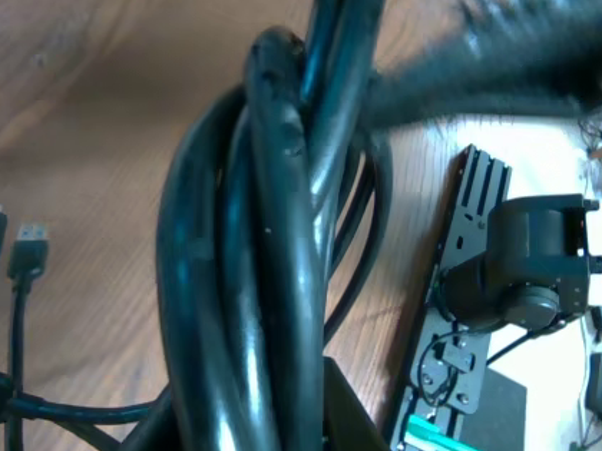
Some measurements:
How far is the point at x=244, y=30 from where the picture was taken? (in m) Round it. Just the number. 0.54
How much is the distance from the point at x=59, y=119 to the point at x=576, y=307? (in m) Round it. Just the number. 0.45
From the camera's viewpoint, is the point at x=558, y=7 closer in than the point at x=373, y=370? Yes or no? yes
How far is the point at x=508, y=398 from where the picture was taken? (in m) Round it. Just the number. 1.44
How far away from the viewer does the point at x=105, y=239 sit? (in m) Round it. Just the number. 0.38
